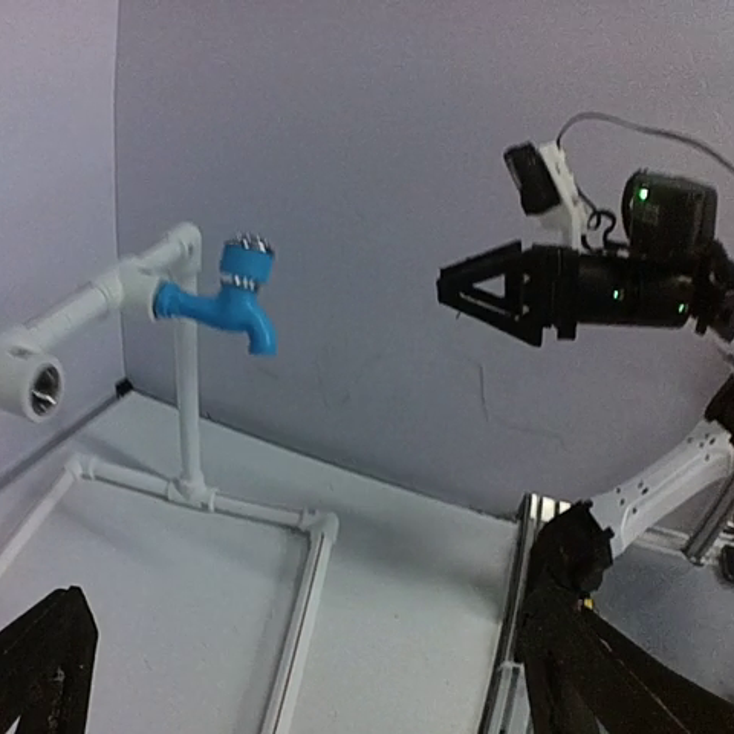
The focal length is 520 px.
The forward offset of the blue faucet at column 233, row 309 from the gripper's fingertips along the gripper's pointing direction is 28 centimetres.
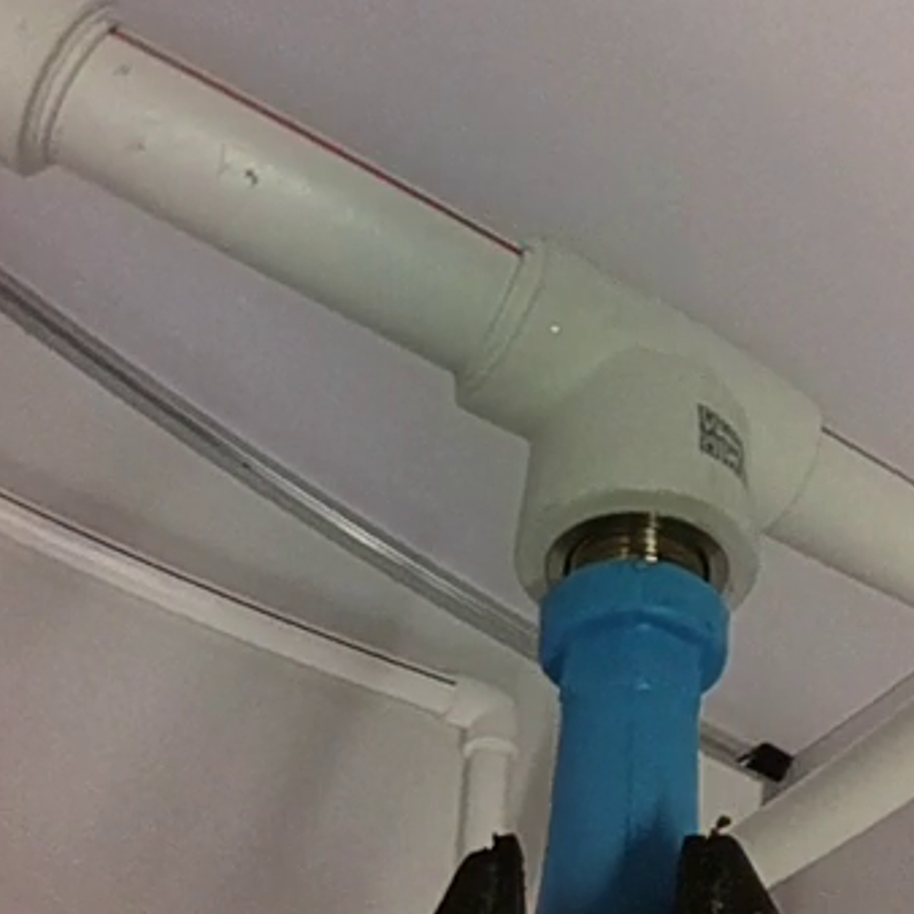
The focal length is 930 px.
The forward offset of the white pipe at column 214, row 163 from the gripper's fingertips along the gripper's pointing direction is 7 centimetres.
